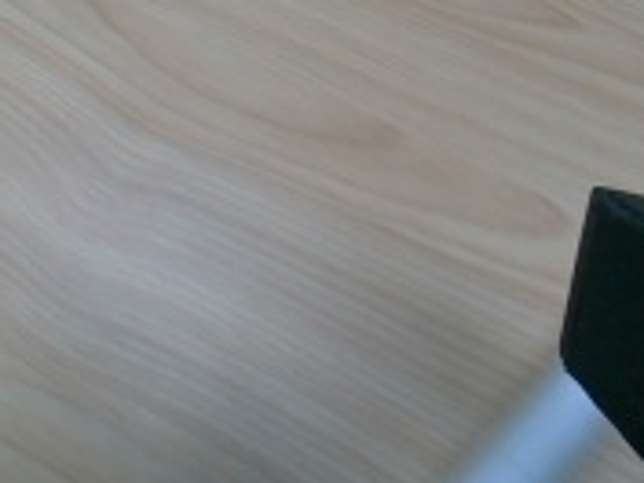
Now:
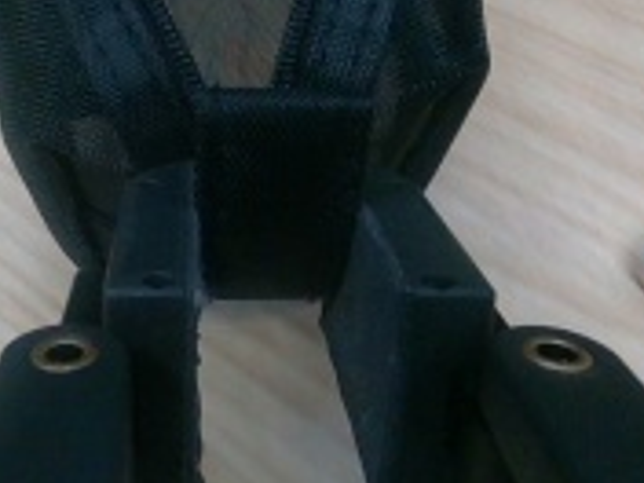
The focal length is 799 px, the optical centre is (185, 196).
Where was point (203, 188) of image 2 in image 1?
moved
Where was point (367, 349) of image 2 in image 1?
on the gripper
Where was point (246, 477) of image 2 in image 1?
out of view
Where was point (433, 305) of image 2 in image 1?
on the gripper
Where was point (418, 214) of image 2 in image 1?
on the gripper
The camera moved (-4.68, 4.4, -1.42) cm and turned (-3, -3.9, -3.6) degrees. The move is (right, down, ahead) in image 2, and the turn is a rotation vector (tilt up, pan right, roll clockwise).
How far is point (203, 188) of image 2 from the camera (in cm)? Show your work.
Match in image 1: it moved, so can't triangulate
Depth by eye ≈ 9.0 cm
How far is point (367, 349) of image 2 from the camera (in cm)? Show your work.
Match in image 1: it moves with the camera, so can't triangulate
Depth by eye ≈ 8.5 cm
